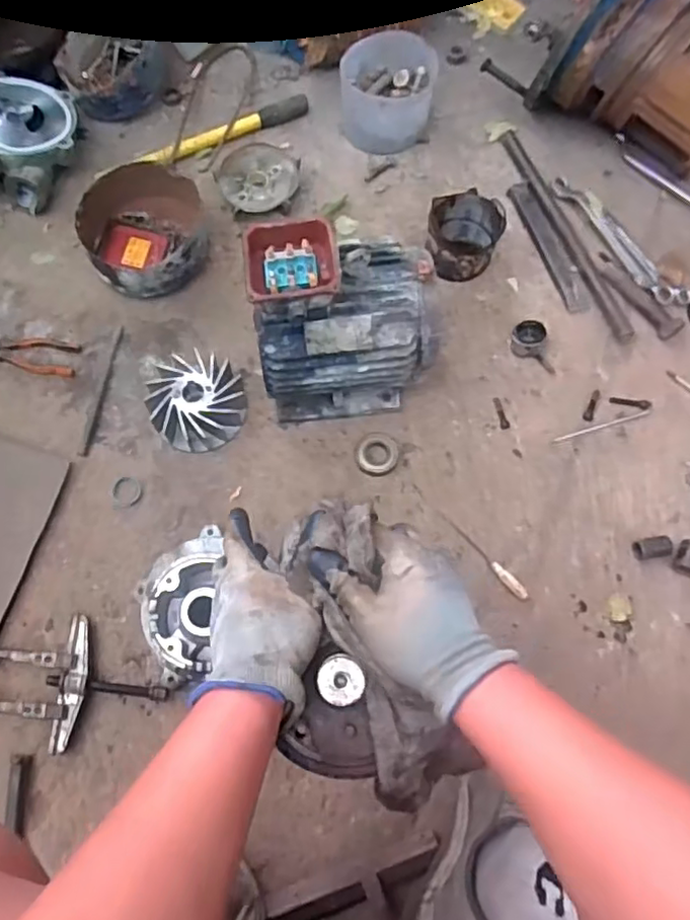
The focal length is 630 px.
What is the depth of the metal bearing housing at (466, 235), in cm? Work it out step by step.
Edge pixels: (466, 190), (466, 281)
Real span ≈ 13.3 cm
Span in pixels = 281 − 190 = 91 px
Depth = focal length × real span ÷ span in pixels = 630 × 13.3 ÷ 91 = 92.1 cm
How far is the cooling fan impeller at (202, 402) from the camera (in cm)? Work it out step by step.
Edge pixels: (196, 349), (196, 454)
Real span ≈ 14.7 cm
Span in pixels = 454 − 349 = 105 px
Depth = focal length × real span ÷ span in pixels = 630 × 14.7 ÷ 105 = 88.2 cm
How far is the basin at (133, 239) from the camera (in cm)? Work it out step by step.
Edge pixels: (142, 161), (142, 299)
Real span ≈ 21.0 cm
Span in pixels = 299 − 161 = 138 px
Depth = focal length × real span ÷ span in pixels = 630 × 21.0 ÷ 138 = 95.9 cm
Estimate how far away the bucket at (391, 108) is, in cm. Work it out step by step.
Edge pixels: (388, 31), (388, 155)
Real span ≈ 19.7 cm
Span in pixels = 155 − 31 = 124 px
Depth = focal length × real span ÷ span in pixels = 630 × 19.7 ÷ 124 = 100.1 cm
